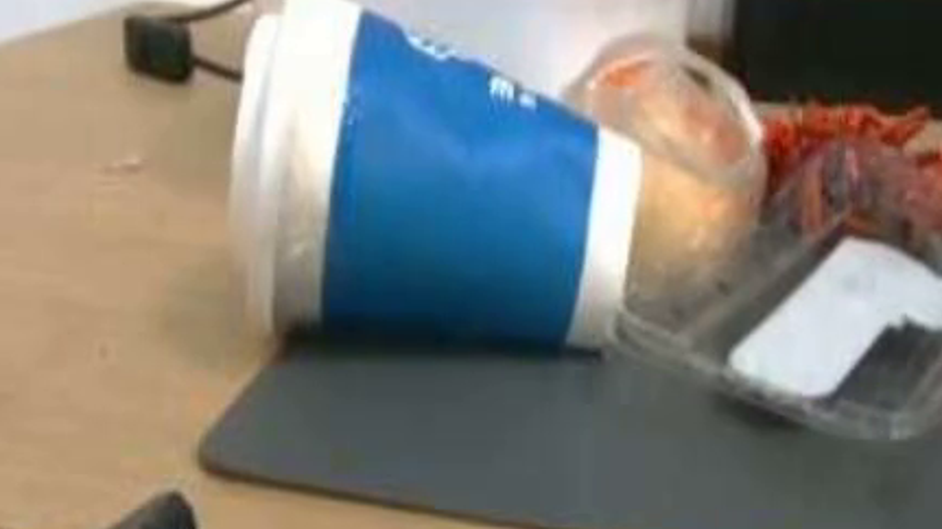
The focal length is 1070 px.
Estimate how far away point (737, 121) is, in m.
0.383
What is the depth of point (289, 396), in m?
0.303
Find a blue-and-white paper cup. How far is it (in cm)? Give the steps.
Position in the image: (411, 197)
Opposite edges: (234, 147), (636, 192)
Apparent span = sqrt((636 - 234)^2 + (192 - 147)^2) = 405 px
Real span ≈ 11.8 cm
Distance from the camera = focal length * real span / apparent span = 1070 * 11.8 / 405 = 31.2 cm
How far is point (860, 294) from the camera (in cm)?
36.3
